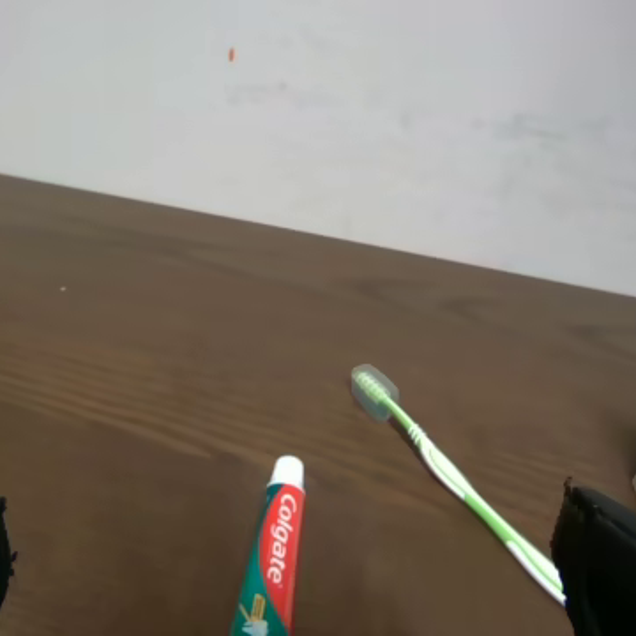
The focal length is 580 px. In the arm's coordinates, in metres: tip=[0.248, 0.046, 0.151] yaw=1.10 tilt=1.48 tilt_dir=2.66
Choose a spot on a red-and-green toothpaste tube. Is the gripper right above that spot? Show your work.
Red-and-green toothpaste tube: pixel (264, 610)
Going straight down, the gripper lands: below the picture
Gap right in the picture ≈ 0.018 m
Gap up in the picture ≈ 0.074 m
Picture right, in the arm's axes = (cos(yaw), sin(yaw)) = (cos(1.10), sin(1.10)) = (0.454, 0.891)
Picture up, in the arm's axes = (-sin(yaw), cos(yaw)) = (-0.891, 0.454)
Move = gap right * picture right + gap up * picture up = 0.018 * (0.454, 0.891) + 0.074 * (-0.891, 0.454) = (-0.058, 0.050) m
Goal = tip + move = (0.248, 0.046) + (-0.058, 0.050) = (0.190, 0.096) m
Length of the move = sqrt((-0.058)^2 + 0.050^2) = 0.077 m
Lined up (within 0.02 m)? 0.077 >= 0.02, so no
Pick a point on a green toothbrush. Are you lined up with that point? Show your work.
Green toothbrush: pixel (375, 391)
Going straight down, the gripper lands: below the picture
Gap right in the picture ≈ 0.087 m
Gap up in the picture ≈ 0.226 m
Picture right, in the arm's axes = (cos(yaw), sin(yaw)) = (cos(1.10), sin(1.10)) = (0.454, 0.891)
Picture up, in the arm's axes = (-sin(yaw), cos(yaw)) = (-0.891, 0.454)
Move = gap right * picture right + gap up * picture up = 0.087 * (0.454, 0.891) + 0.226 * (-0.891, 0.454) = (-0.162, 0.180) m
Goal = tip + move = (0.248, 0.046) + (-0.162, 0.180) = (0.086, 0.226) m
Length of the move = sqrt((-0.162)^2 + 0.180^2) = 0.242 m
Lined up (within 0.02 m)? 0.242 >= 0.02, so no
